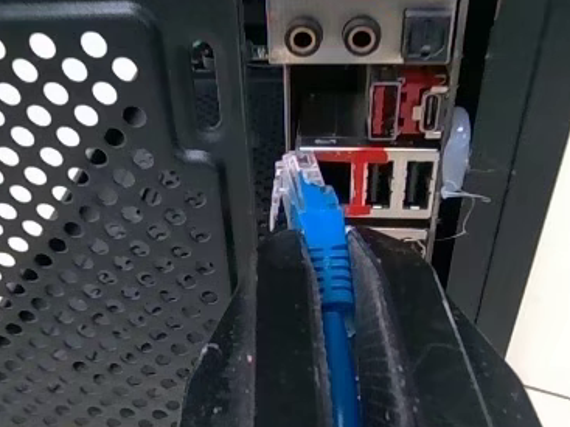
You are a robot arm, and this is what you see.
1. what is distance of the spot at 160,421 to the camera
Close to 195 millimeters.
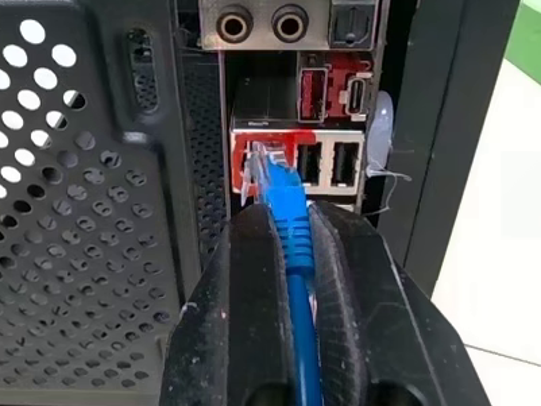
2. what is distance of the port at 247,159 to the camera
Close to 127 millimeters.
